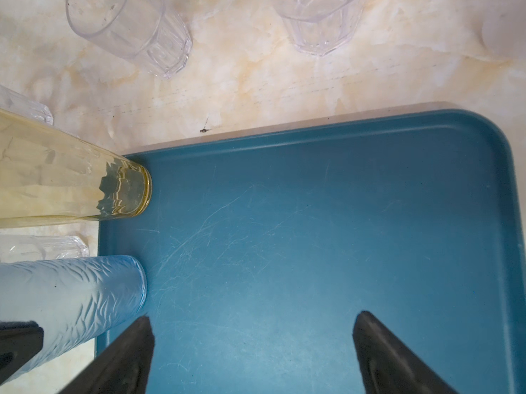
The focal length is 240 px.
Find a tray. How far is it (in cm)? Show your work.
Location: (295, 229)
Endpoints: (144, 306), (524, 257)
Size in pixels = √((524 - 144)² + (306 - 257)²) = 383 px
True size ≈ 32.8 cm
Depth = focal length · true size / size in pixels = 240 · 32.8 / 383 = 20.6 cm
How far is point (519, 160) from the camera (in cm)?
16.8
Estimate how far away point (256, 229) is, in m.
0.228
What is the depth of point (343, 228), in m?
0.202
